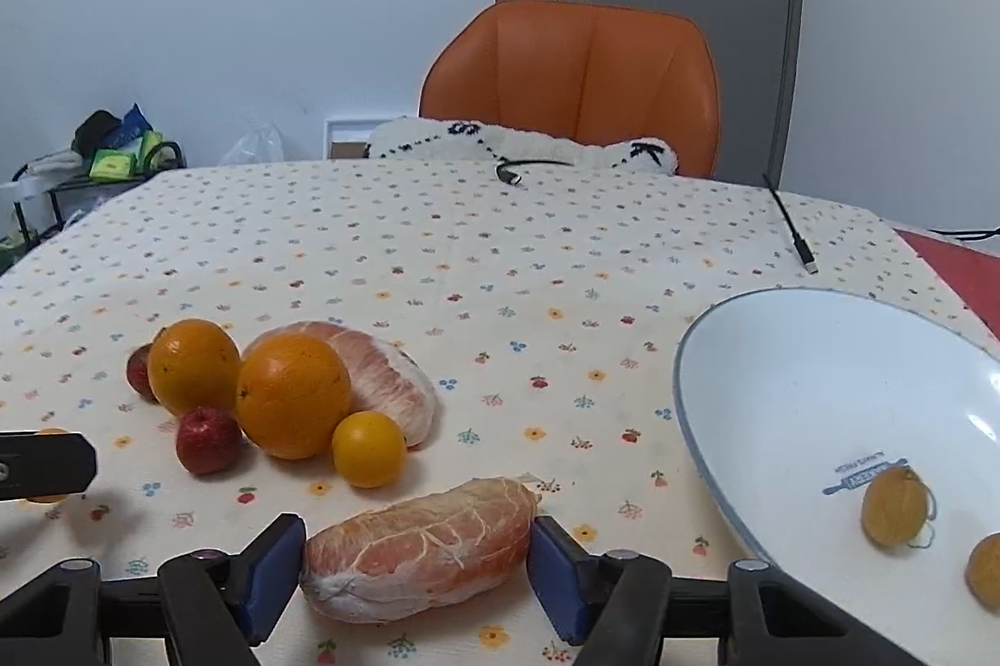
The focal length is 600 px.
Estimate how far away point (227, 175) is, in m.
0.522
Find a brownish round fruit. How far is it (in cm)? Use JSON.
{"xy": [895, 504], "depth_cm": 14.6}
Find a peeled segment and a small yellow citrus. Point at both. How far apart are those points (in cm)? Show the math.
Peeled segment: at (417, 555), depth ≈ 12.5 cm
Small yellow citrus: at (367, 446), depth ≈ 19.0 cm
Difference in the image plane ≈ 2.3 cm
Depth difference = 19.0 - 12.5 = 6.5 cm
Straight-line distance = √(difference in the image plane² + depth difference²) = √(2.3² + 6.5²) = 6.9 cm
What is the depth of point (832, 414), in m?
0.209
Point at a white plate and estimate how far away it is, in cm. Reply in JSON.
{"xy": [802, 391], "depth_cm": 21.6}
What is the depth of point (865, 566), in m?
0.152
